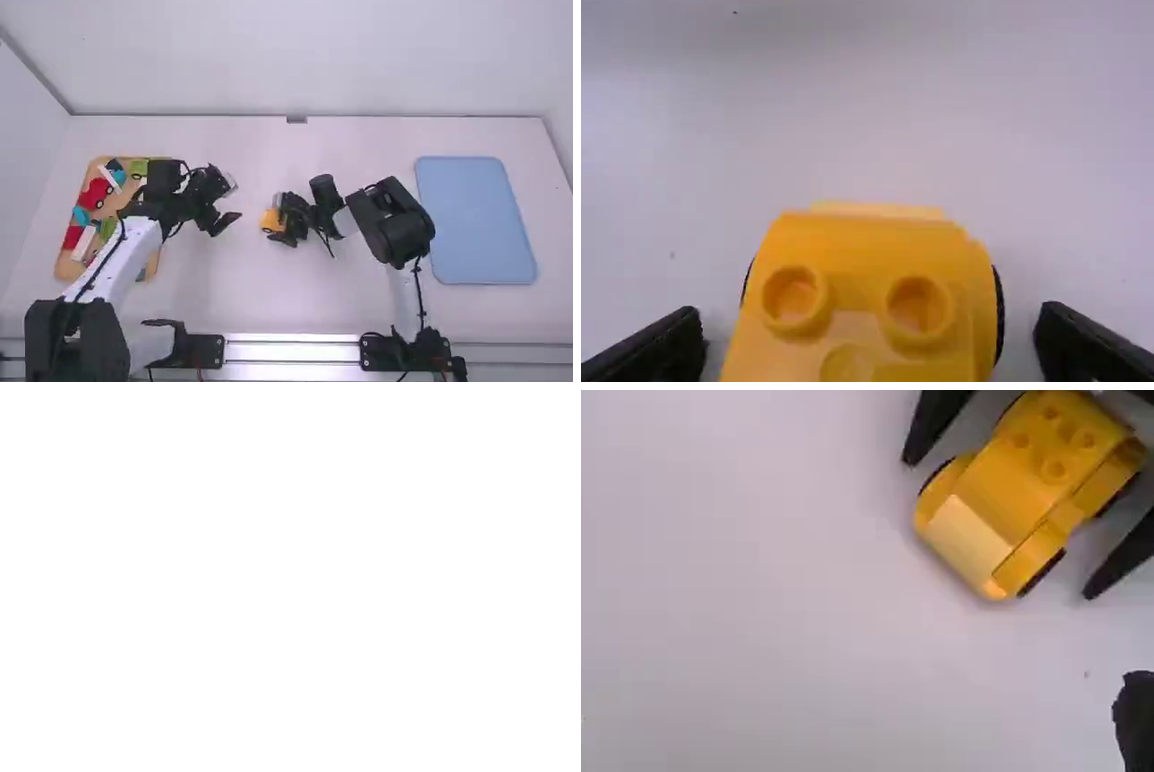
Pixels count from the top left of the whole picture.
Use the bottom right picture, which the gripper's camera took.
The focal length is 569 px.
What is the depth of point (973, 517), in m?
0.217
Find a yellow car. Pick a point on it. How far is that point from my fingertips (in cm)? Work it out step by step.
Where the fingertips would meet: pixel (844, 706), depth ≈ 9.5 cm
Yellow car: pixel (1018, 488), depth ≈ 20.8 cm
Ahead = object depth - fingertip depth = 20.8 - 9.5 = 11.3 cm
Right of the fingertips ≈ 6.4 cm
Down from the fingertips ≈ -3.9 cm
Straight-line distance = √(ahead² + right² + down²) = √(11.3² + 6.4² + (-3.9)²) = 13.6 cm
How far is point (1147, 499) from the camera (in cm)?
25.3
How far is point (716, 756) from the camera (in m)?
0.236
